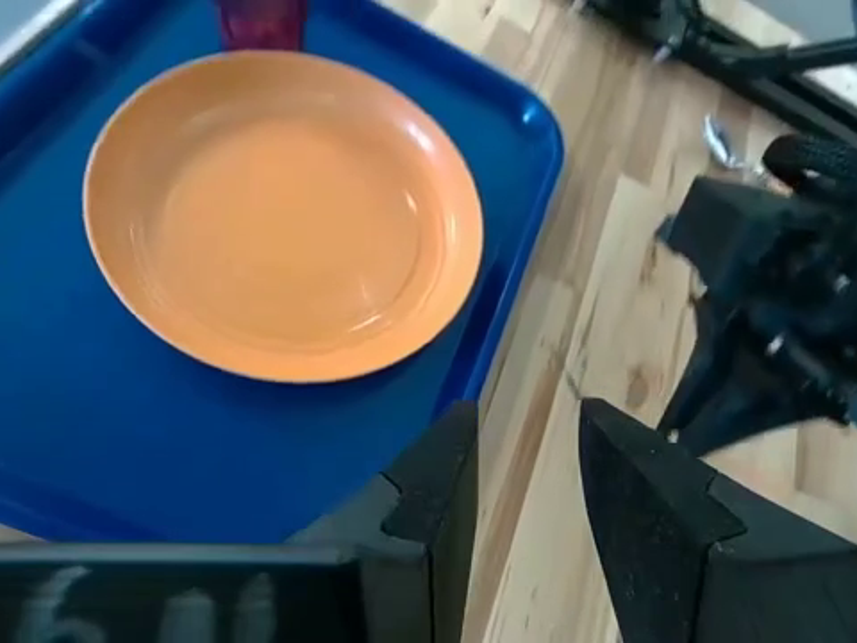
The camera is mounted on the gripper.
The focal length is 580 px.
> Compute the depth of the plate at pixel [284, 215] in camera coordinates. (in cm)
40.4
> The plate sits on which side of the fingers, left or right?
left
